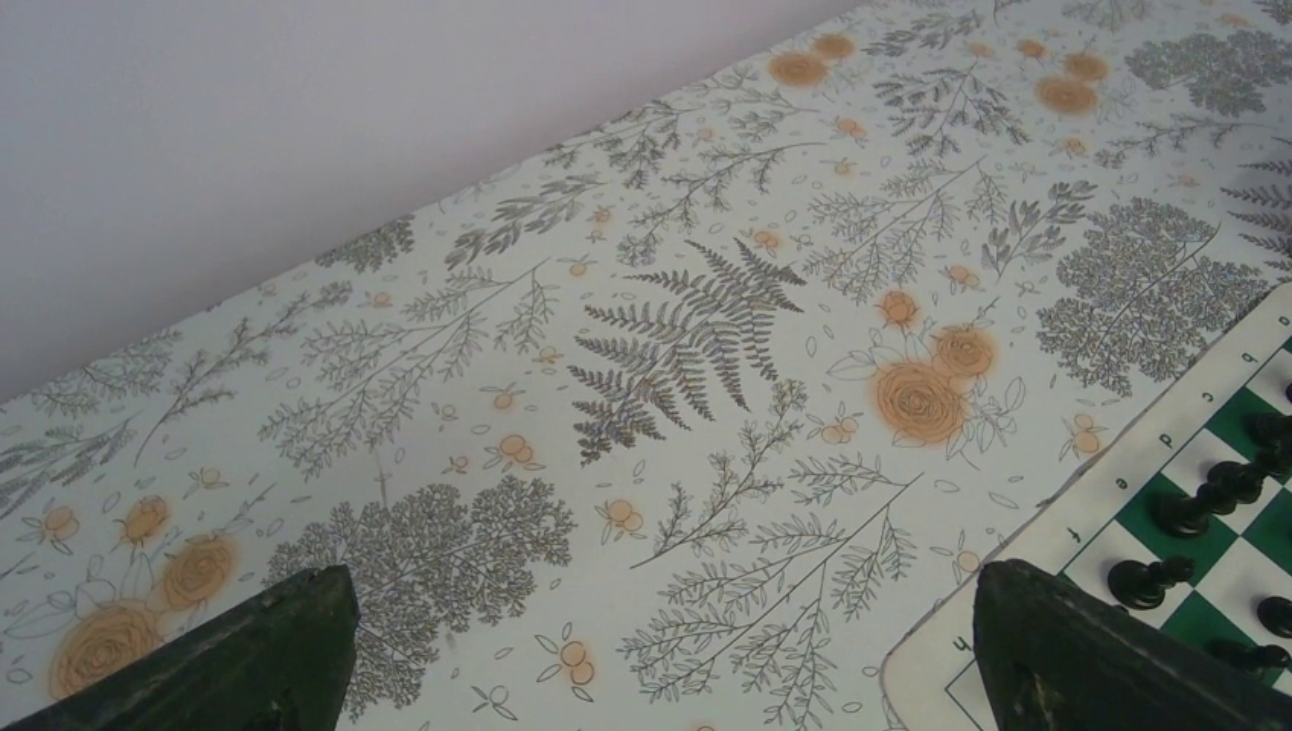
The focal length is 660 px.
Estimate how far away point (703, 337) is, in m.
0.34
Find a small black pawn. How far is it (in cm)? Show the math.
Pixel: (1181, 513)
Endpoints: (1157, 522), (1233, 500)
Apparent size = √((1233 − 1157)² + (522 − 500)²) = 79 px
Physical size ≈ 3.3 cm
Distance = focal length × physical size / apparent size = 660 × 3.3 / 79 = 27.6 cm
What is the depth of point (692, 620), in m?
0.27
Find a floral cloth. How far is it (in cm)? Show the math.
Pixel: (661, 407)
Endpoints: (86, 365), (1187, 365)
Apparent size = 1187 − 86 = 1101 px
Physical size ≈ 55.8 cm
Distance = focal length × physical size / apparent size = 660 × 55.8 / 1101 = 33.4 cm
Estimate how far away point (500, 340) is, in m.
0.34
